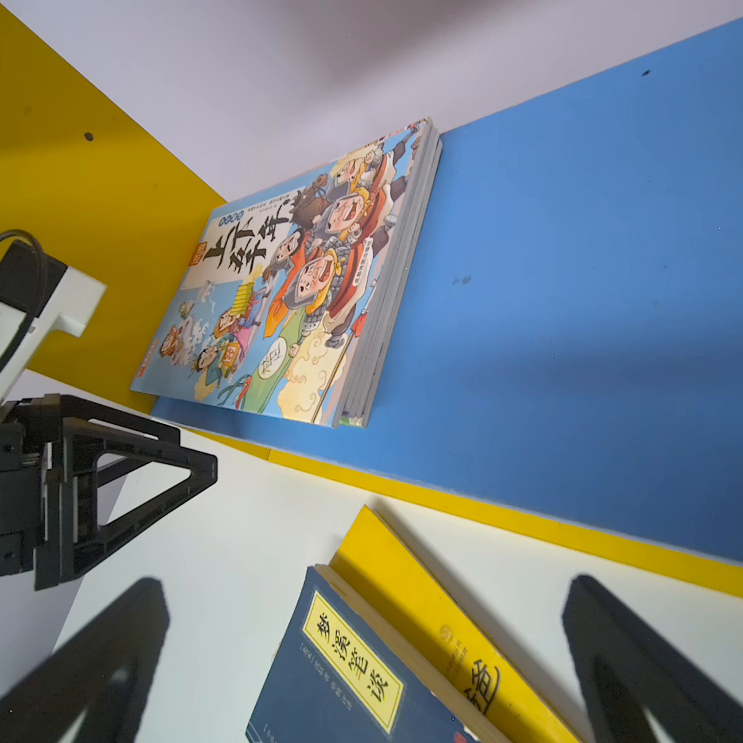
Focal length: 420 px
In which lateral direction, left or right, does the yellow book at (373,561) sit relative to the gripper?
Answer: right
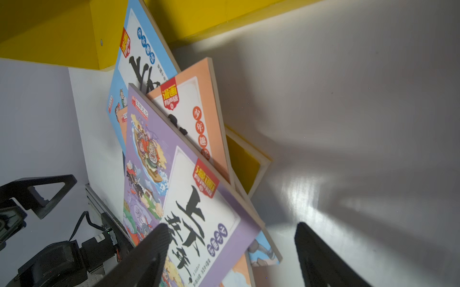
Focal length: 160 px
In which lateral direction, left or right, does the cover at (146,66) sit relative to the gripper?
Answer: left
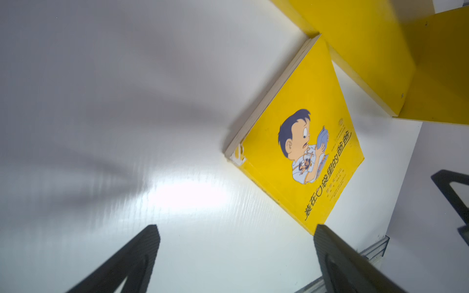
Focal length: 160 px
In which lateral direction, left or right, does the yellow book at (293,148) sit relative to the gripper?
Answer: right
